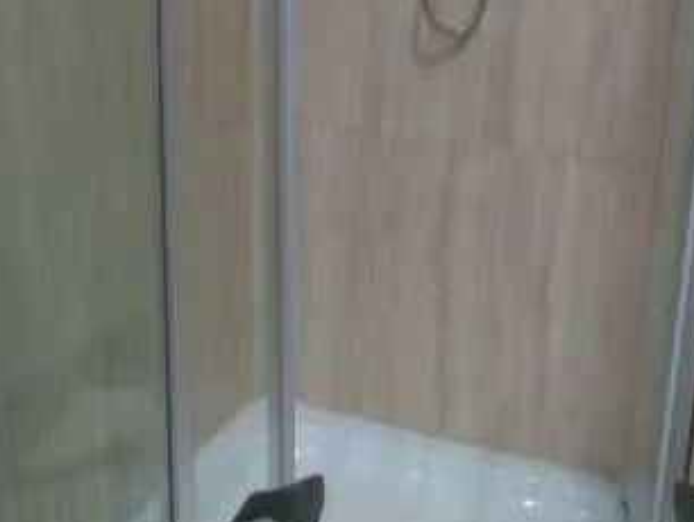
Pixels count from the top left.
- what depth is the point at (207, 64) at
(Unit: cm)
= 132.1
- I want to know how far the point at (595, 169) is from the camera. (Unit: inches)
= 51.5
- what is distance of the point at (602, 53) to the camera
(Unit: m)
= 1.270
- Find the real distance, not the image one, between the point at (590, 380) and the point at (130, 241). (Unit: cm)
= 95.1
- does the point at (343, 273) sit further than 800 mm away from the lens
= yes
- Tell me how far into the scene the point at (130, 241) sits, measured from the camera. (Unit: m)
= 0.709
